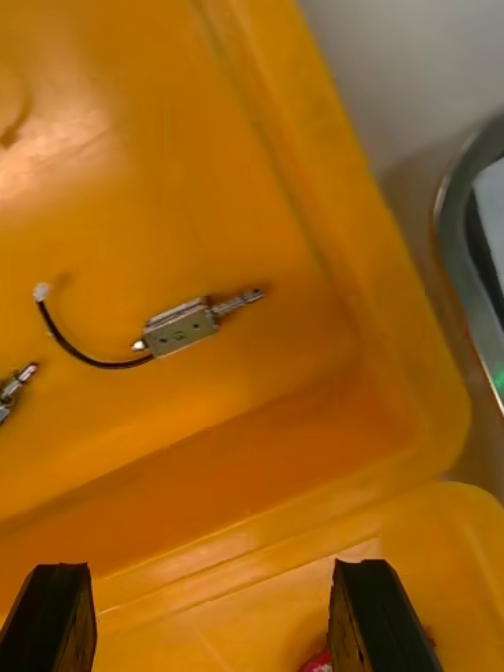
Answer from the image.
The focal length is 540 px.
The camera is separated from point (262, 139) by 21 centimetres.
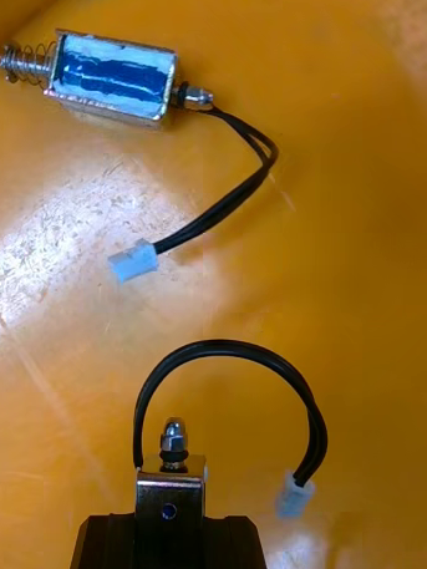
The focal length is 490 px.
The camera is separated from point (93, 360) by 14 centimetres.
